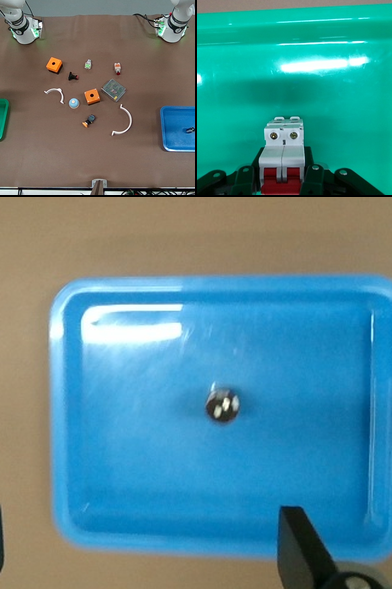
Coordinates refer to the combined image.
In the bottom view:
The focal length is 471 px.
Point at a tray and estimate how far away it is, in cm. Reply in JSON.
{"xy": [105, 472], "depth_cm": 48.1}
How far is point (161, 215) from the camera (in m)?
0.46
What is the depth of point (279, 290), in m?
0.43
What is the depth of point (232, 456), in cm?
46.7
